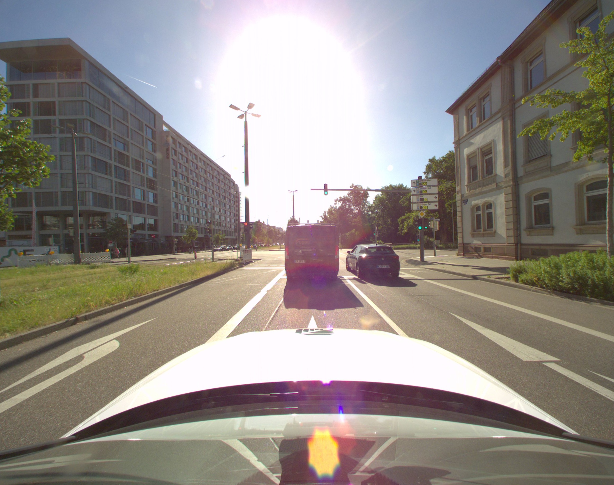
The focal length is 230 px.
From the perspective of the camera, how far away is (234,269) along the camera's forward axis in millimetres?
13340

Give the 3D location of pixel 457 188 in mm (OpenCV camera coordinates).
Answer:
(11960, -4245, 18763)

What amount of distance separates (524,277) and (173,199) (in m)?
69.2

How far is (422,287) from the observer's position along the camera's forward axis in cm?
755

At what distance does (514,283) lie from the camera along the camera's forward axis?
7.52m

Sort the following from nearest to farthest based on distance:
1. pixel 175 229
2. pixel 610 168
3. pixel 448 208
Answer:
1. pixel 610 168
2. pixel 448 208
3. pixel 175 229

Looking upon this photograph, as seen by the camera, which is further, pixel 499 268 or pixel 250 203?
pixel 250 203

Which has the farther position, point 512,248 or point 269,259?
point 269,259

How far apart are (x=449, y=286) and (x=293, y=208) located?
43.0 m

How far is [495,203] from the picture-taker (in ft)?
49.2

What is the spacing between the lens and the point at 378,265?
913 cm

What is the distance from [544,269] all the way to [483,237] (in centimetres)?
1092

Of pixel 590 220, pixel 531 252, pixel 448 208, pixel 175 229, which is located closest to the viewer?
pixel 590 220

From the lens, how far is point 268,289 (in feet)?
24.5

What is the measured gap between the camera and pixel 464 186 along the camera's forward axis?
709 inches

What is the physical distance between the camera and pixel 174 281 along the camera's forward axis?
8.33 metres

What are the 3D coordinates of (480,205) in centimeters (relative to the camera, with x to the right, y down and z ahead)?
(1230, -257, 1671)

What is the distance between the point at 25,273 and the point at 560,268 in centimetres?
2566

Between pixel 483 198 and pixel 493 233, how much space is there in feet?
8.51

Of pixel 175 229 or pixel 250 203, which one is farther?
pixel 175 229

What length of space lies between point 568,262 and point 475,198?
1197 cm

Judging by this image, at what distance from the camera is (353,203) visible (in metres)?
69.0

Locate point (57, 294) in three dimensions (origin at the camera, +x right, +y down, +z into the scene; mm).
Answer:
(-7396, 1517, 6690)
